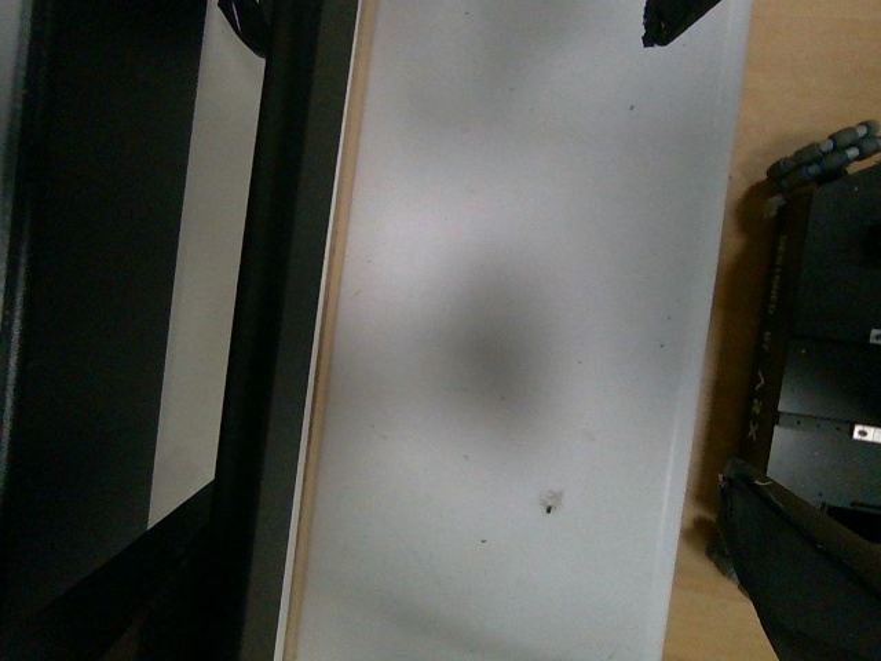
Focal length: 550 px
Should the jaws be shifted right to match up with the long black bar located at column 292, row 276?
no
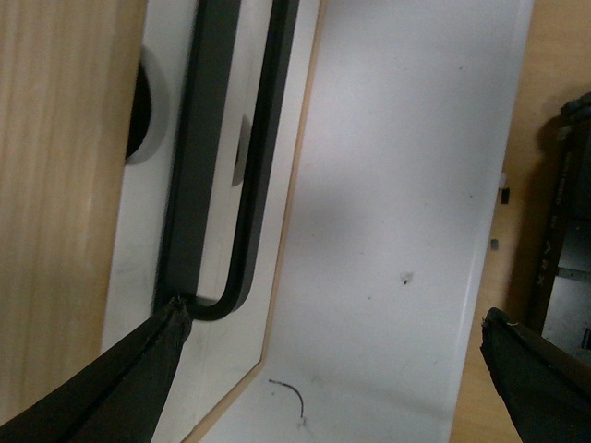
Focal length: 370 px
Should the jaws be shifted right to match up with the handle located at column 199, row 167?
no
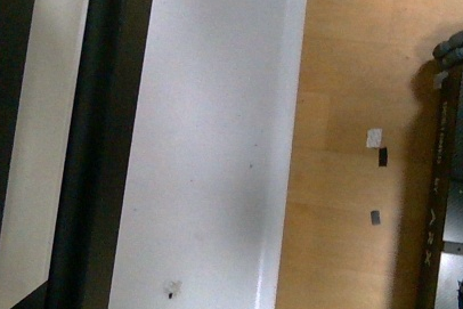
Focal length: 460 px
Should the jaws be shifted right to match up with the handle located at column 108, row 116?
no
